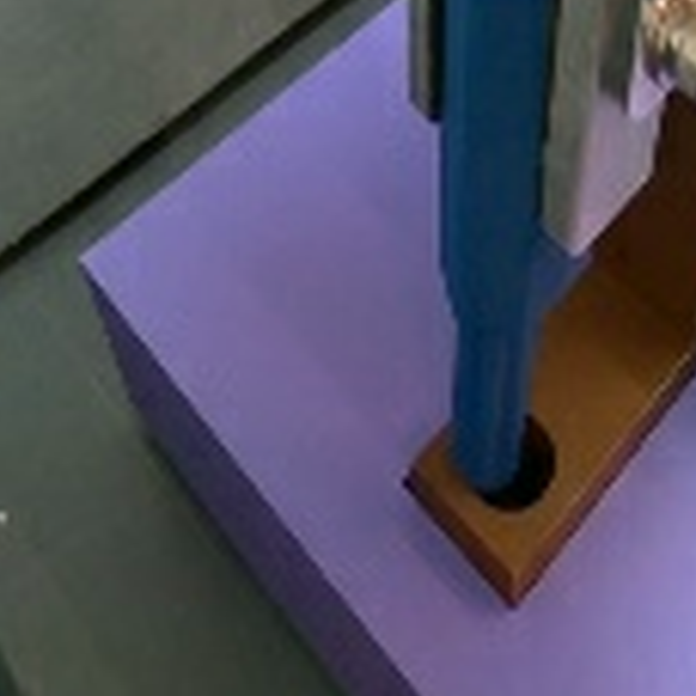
What's the z-distance of point (644, 155) from the camera?
(A) 473mm
(B) 211mm
(C) 316mm
(D) 141mm
D
What's the z-distance of point (45, 137) from the camera?
(A) 472mm
(B) 240mm
(C) 337mm
(D) 662mm
C
What's the z-distance of point (228, 552) from the camera?
(A) 432mm
(B) 272mm
(C) 687mm
B
What's the z-distance of point (320, 296) from the camera?
(A) 469mm
(B) 64mm
(C) 241mm
(D) 124mm
C
